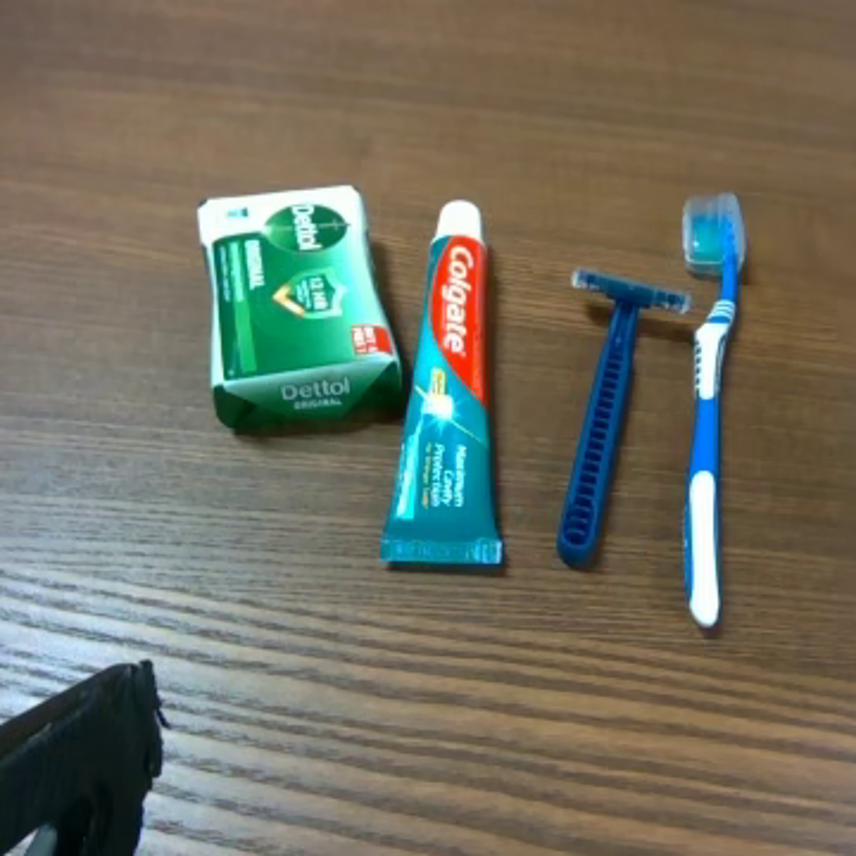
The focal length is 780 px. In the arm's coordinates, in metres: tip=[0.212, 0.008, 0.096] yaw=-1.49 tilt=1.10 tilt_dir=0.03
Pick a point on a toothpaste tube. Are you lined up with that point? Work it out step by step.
Toothpaste tube: at (441, 531)
Spot straight below the gripper: (477, 845)
Gap right in the picture ≈ -0.015 m
Gap up in the picture ≈ 0.079 m
Picture right, in the arm's axes = (cos(yaw), sin(yaw)) = (cos(-1.49), sin(-1.49)) = (0.081, -0.997)
Picture up, in the arm's axes = (-sin(yaw), cos(yaw)) = (0.997, 0.081)
Move = gap right * picture right + gap up * picture up = -0.015 * (0.081, -0.997) + 0.079 * (0.997, 0.081) = (0.078, 0.021) m
Target = tip + move = (0.212, 0.008) + (0.078, 0.021) = (0.290, 0.029) m
Length of the move = sqrt(0.078^2 + 0.021^2) = 0.081 m
Lined up (within 0.02 m)? 0.081 >= 0.02, so no
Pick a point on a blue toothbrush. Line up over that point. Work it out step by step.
Blue toothbrush: at (709, 217)
Spot straight below the gripper: (477, 845)
Gap right in the picture ≈ 0.084 m
Gap up in the picture ≈ 0.233 m
Picture right, in the arm's axes = (cos(yaw), sin(yaw)) = (cos(-1.49), sin(-1.49)) = (0.081, -0.997)
Picture up, in the arm's axes = (-sin(yaw), cos(yaw)) = (0.997, 0.081)
Move = gap right * picture right + gap up * picture up = 0.084 * (0.081, -0.997) + 0.233 * (0.997, 0.081) = (0.239, -0.065) m
Target = tip + move = (0.212, 0.008) + (0.239, -0.065) = (0.451, -0.057) m
Length of the move = sqrt(0.239^2 + (-0.065)^2) = 0.248 m
Lined up to begin with (within 0.02 m)? 0.248 >= 0.02, so no
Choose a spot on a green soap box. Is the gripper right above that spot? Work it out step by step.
Green soap box: at (303, 343)
Spot straight below the gripper: (477, 845)
Gap right in the picture ≈ -0.062 m
Gap up in the picture ≈ 0.130 m
Picture right, in the arm's axes = (cos(yaw), sin(yaw)) = (cos(-1.49), sin(-1.49)) = (0.081, -0.997)
Picture up, in the arm's axes = (-sin(yaw), cos(yaw)) = (0.997, 0.081)
Move = gap right * picture right + gap up * picture up = -0.062 * (0.081, -0.997) + 0.130 * (0.997, 0.081) = (0.125, 0.072) m
Target = tip + move = (0.212, 0.008) + (0.125, 0.072) = (0.337, 0.080) m
Length of the move = sqrt(0.125^2 + 0.072^2) = 0.144 m
Lined up (within 0.02 m)? 0.144 >= 0.02, so no
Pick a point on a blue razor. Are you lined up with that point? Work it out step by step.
Blue razor: at (636, 296)
Spot straight below the gripper: (477, 845)
Gap right in the picture ≈ 0.049 m
Gap up in the picture ≈ 0.179 m
Picture right, in the arm's axes = (cos(yaw), sin(yaw)) = (cos(-1.49), sin(-1.49)) = (0.081, -0.997)
Picture up, in the arm's axes = (-sin(yaw), cos(yaw)) = (0.997, 0.081)
Move = gap right * picture right + gap up * picture up = 0.049 * (0.081, -0.997) + 0.179 * (0.997, 0.081) = (0.182, -0.034) m
Target = tip + move = (0.212, 0.008) + (0.182, -0.034) = (0.394, -0.026) m
Length of the move = sqrt(0.182^2 + (-0.034)^2) = 0.185 m
Lined up (within 0.02 m)? 0.185 >= 0.02, so no
